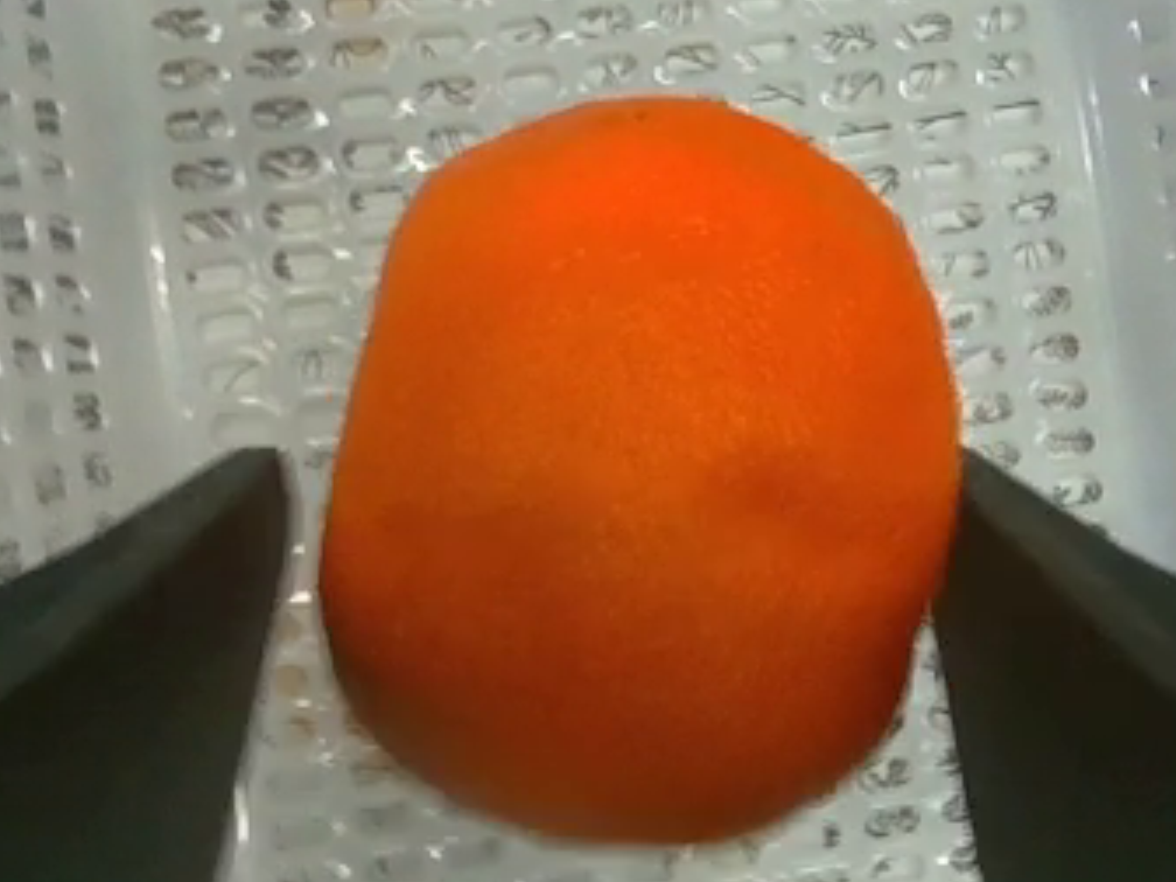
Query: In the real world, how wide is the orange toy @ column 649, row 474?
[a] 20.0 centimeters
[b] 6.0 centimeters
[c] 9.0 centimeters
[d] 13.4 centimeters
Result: b
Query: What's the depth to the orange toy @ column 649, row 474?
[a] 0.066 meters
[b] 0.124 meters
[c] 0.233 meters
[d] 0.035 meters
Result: b
